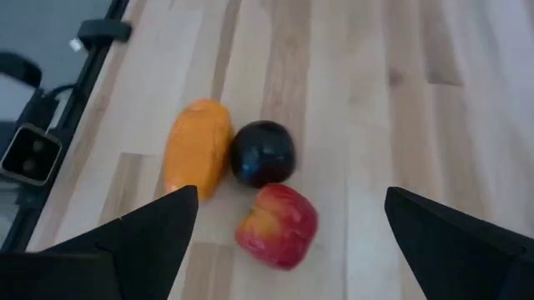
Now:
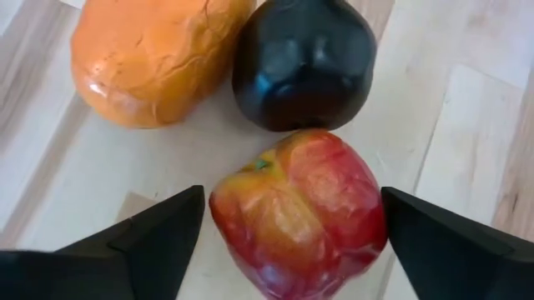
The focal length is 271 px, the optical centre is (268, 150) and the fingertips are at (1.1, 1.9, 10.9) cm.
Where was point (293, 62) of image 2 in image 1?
[256, 155]
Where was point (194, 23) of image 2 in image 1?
[211, 150]
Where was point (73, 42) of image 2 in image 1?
[162, 173]
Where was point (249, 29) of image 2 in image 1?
[233, 146]
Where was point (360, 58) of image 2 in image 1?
[285, 146]
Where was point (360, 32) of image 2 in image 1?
[282, 135]
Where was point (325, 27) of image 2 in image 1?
[265, 137]
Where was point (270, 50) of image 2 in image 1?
[245, 152]
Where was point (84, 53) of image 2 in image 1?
[170, 175]
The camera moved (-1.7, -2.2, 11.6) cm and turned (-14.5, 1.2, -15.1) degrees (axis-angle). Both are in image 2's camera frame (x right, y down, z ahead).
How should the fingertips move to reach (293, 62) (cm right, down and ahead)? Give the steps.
Match in image 1: (256, 155)
Lens distortion: small
Corrected for the turn = (256, 155) rotated by (14.5, -1.2, 15.1) degrees = (258, 82)
Parallax in x = 258 - 293 = -35 px
Pixels from centre = 258 - 268 = -10 px
Depth = (focal length * move right - pixels from centre * move ahead) / parallax = (271 * (-1.7) - (-10) * 11.6) / (-35) = (-460.7 - (-116)) / (-35) = -344.7 / (-35) = 9.8 cm
Right of the camera = (x - centre x) * depth / focal length = (293 - 268) * 9.8 / 271 = 0.9 cm
Down from the camera = (y - centre y) * depth / focal length = (62 - 150) * 9.8 / 271 = -3.2 cm
From the fingertips = (right, down, depth) - fingertips = (0.9, -3.2, 9.8) - (1.1, 1.9, 10.9) = (-0.2, -5.1, -1.1) cm
Is that point where the fingertips would close? no
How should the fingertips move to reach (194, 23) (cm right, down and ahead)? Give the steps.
Match in image 1: (211, 150)
Lens distortion: small
Corrected for the turn = (211, 150) rotated by (14.5, -1.2, 15.1) degrees = (214, 64)
Parallax in y = 64 - 23 = 41 px
Pixels from centre = 64 - 150 = -86 px
Depth = (focal length * move down - pixels from centre * move ahead) / parallax = (271 * (-2.2) - (-86) * 11.6) / 41 = (-596.2 - (-997.6)) / 41 = 401.4 / 41 = 9.8 cm
Right of the camera = (x - centre x) * depth / focal length = (194 - 268) * 9.8 / 271 = -2.7 cm
Down from the camera = (y - centre y) * depth / focal length = (23 - 150) * 9.8 / 271 = -4.6 cm
From the fingertips = (right, down, depth) - fingertips = (-2.7, -4.6, 9.8) - (1.1, 1.9, 10.9) = (-3.8, -6.5, -1.1) cm
Is that point where the fingertips would close? no
